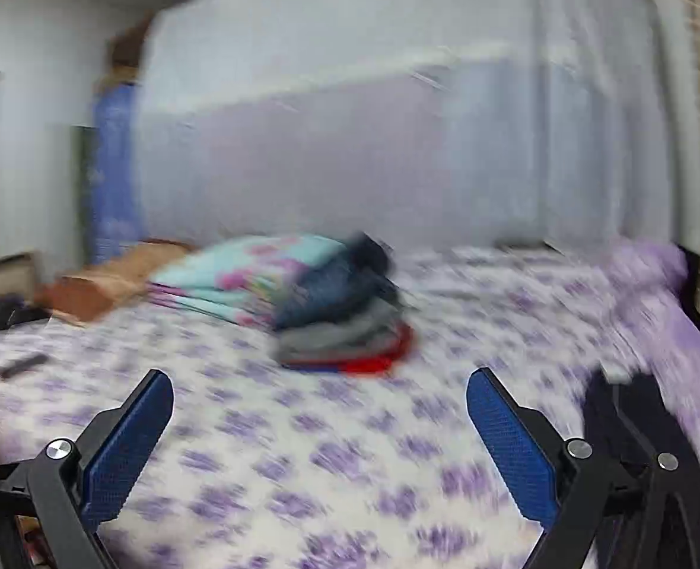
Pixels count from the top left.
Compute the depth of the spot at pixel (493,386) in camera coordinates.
Approximately 10.0 cm

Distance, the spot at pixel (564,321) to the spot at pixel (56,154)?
Approximately 225.0 cm

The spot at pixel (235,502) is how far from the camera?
Approximately 35.4 cm

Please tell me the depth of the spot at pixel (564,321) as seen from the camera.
Approximately 73.4 cm

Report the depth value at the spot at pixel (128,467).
Approximately 7.3 cm

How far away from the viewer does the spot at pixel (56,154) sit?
Approximately 136.3 cm

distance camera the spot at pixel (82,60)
Approximately 133.8 cm

